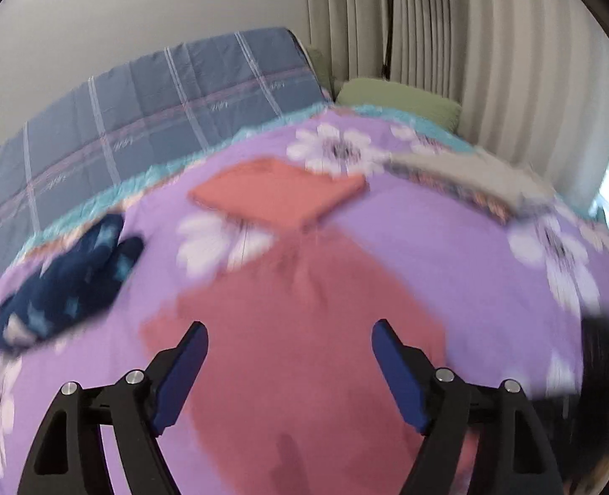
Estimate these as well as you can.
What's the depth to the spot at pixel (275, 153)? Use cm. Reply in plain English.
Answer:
The camera is 54.6 centimeters from the spot at pixel (275, 153).
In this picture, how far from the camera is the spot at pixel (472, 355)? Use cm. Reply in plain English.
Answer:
Roughly 17.3 centimeters from the viewpoint.
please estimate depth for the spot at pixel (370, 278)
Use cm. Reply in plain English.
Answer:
Approximately 23.4 centimeters.
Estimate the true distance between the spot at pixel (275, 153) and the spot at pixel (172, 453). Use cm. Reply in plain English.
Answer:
Roughly 55.6 centimeters.
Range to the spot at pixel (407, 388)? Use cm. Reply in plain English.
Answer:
Estimated at 7.1 centimeters.
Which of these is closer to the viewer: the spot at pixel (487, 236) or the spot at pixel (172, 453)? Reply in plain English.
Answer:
Should be the spot at pixel (172, 453).
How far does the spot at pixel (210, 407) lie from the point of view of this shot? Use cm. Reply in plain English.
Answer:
The depth is 16.7 centimeters.
